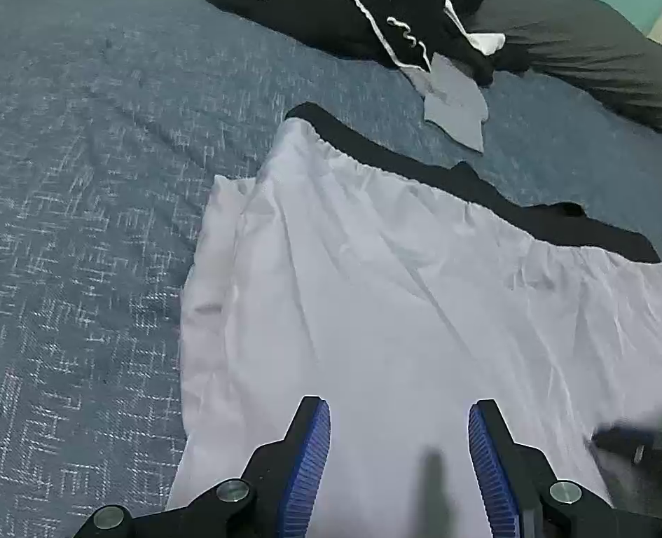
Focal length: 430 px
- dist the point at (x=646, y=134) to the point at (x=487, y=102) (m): 0.674
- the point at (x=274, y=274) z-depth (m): 0.177
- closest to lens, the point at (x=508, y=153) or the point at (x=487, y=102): point at (x=508, y=153)
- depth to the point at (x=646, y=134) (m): 0.882
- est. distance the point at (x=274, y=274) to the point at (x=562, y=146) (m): 0.595
